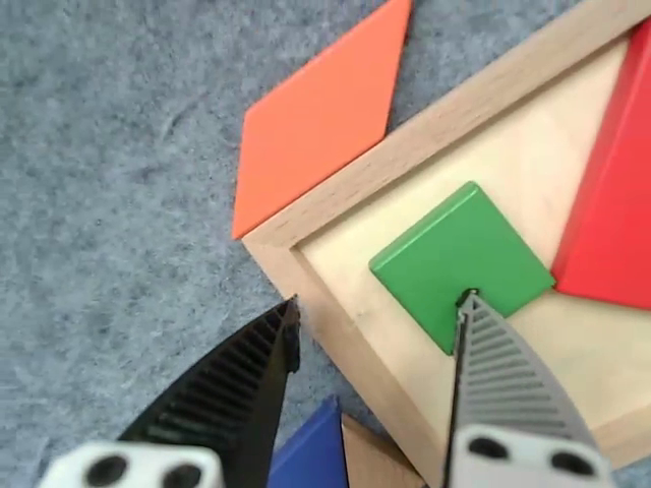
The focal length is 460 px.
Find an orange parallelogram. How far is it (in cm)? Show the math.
Pixel: (314, 111)
Opposite edges: (290, 76), (353, 159)
Size in the image = sqrt((353 - 290)^2 + (159 - 76)^2) = 104 px
True size ≈ 2.5 cm
Distance from the camera = focal length * true size / size in the image = 460 * 2.5 / 104 = 11.1 cm
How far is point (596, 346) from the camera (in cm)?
13.3
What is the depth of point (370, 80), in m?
0.109
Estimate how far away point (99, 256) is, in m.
0.137
